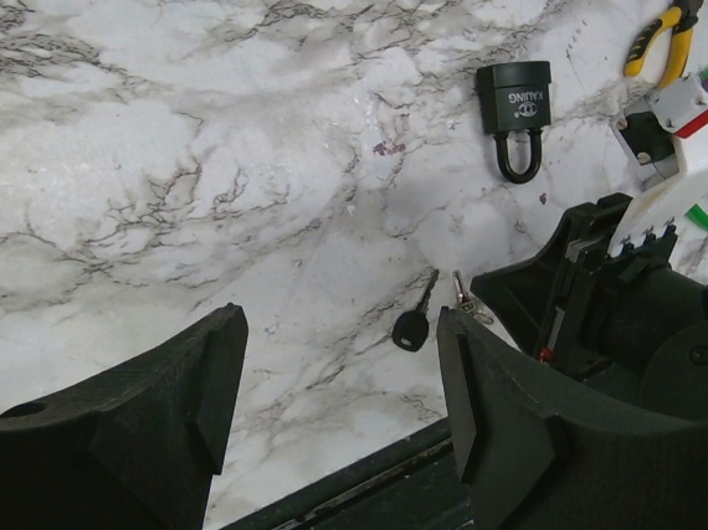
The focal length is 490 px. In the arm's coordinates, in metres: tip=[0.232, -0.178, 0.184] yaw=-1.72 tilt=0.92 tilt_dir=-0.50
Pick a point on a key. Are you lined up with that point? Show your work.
Key: pixel (410, 333)
Spot straight below the gripper: (238, 280)
Gap right in the image ≈ 0.121 m
Gap up in the image ≈ -0.042 m
Image right, in the arm's axes = (cos(yaw), sin(yaw)) = (cos(-1.72), sin(-1.72)) = (-0.149, -0.989)
Image up, in the arm's axes = (-sin(yaw), cos(yaw)) = (0.989, -0.149)
Move = gap right * image right + gap up * image up = 0.121 * (-0.149, -0.989) + (-0.042) * (0.989, -0.149) = (-0.060, -0.113) m
New position = tip + move = (0.232, -0.178) + (-0.060, -0.113) = (0.172, -0.291) m
Distance to move = sqrt((-0.060)^2 + (-0.113)^2) = 0.128 m
Lined up (within 0.02 m)? 0.128 >= 0.02, so no
